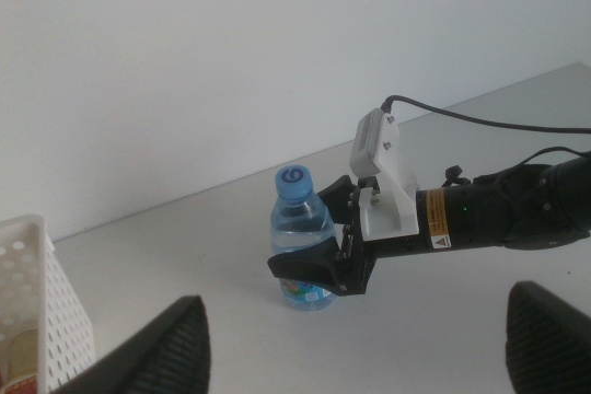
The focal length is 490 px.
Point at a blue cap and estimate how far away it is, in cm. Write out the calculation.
Position in the image: (294, 181)
Edges: (276, 186), (311, 178)
Apparent size = √((311 − 276)² + (186 − 178)²) = 36 px
Real size ≈ 3.2 cm
Distance from the camera = focal length × real size / apparent size = 490 × 3.2 / 36 = 43.6 cm
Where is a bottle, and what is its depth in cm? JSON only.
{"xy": [301, 220], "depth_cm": 44.1}
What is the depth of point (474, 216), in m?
0.395
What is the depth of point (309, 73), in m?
0.642
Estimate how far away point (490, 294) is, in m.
0.515
